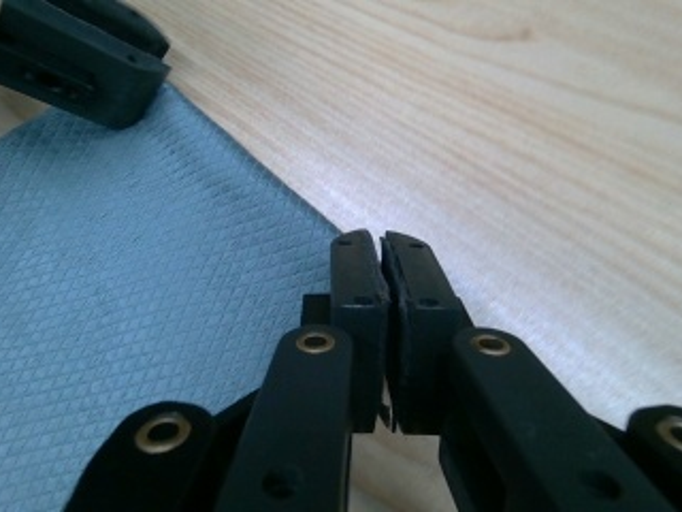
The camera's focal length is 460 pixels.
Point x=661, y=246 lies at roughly 11.7 centimetres from the camera.
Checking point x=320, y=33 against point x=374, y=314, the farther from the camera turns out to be point x=320, y=33.
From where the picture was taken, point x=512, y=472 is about 5.2 centimetres away.
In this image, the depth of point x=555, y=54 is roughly 14.5 centimetres.
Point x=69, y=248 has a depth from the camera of 12.4 centimetres.
